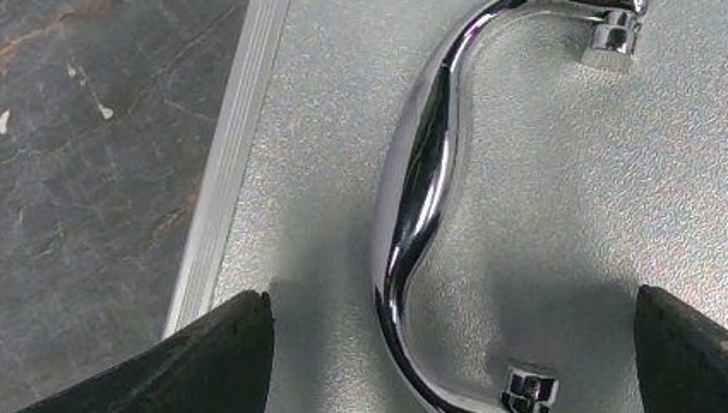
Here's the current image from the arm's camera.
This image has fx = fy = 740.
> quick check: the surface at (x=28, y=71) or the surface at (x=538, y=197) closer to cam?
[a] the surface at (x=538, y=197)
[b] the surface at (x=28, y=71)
[a]
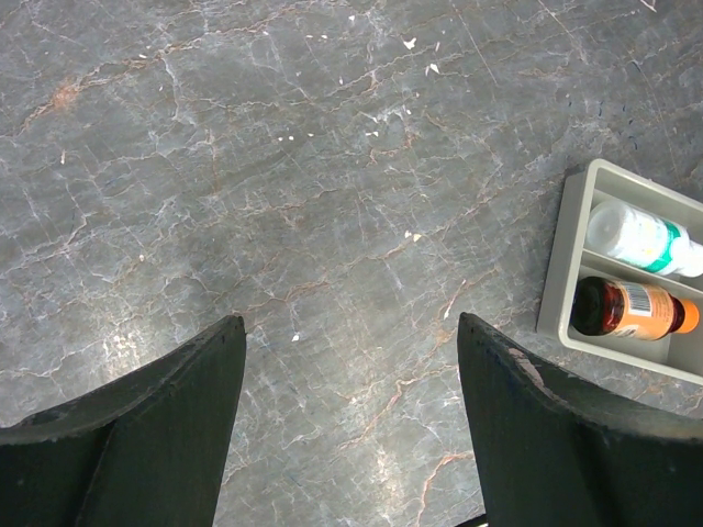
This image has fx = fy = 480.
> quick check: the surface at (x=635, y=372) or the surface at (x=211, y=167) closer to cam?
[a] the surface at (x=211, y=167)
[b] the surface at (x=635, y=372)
[a]
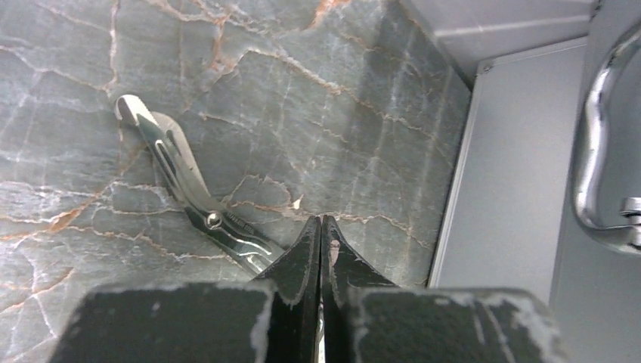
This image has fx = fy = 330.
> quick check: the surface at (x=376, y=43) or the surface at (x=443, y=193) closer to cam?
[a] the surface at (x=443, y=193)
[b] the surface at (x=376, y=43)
[b]
